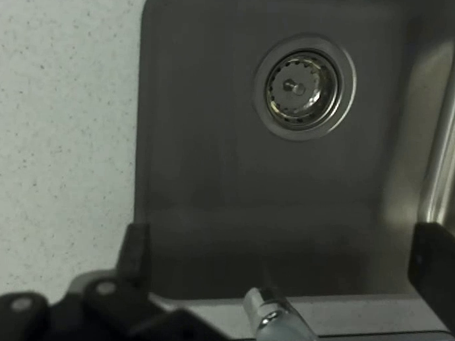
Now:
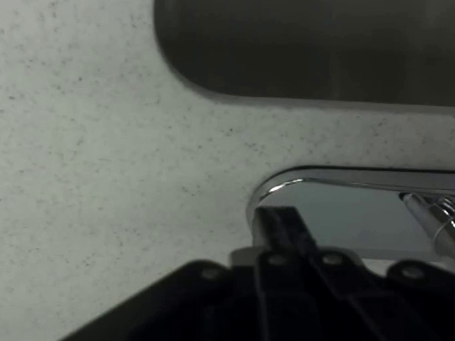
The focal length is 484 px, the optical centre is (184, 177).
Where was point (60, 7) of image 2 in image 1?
[85, 265]
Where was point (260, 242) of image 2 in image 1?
on the gripper
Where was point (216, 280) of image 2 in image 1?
on the gripper
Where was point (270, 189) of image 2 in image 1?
out of view
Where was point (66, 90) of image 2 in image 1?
hidden
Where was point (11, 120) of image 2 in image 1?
hidden
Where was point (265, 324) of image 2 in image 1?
on the gripper
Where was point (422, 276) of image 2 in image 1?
on the gripper
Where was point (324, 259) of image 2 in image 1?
on the gripper
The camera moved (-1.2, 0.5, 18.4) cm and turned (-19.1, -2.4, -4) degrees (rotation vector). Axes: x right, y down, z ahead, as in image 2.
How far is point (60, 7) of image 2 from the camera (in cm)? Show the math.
Match in image 1: (85, 265)
Lens distortion: small
With the camera's turn undone = (85, 265) rotated by (19.1, 2.4, 4) degrees = (106, 96)
Disparity in y = 96 − 7 = 89 px
Pixels from centre = 96 − 177 = -81 px
Depth = (focal length × move down − pixels from centre × move ahead) / disparity = (484 × 0.5 − (-81) × 18.4) / 89 = (242 − (-1490.4)) / 89 = 1732.4 / 89 = 19.5 cm
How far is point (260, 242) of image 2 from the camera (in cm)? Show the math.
Match in image 1: it moves with the camera, so can't triangulate
Estimated depth ≈ 14.9 cm
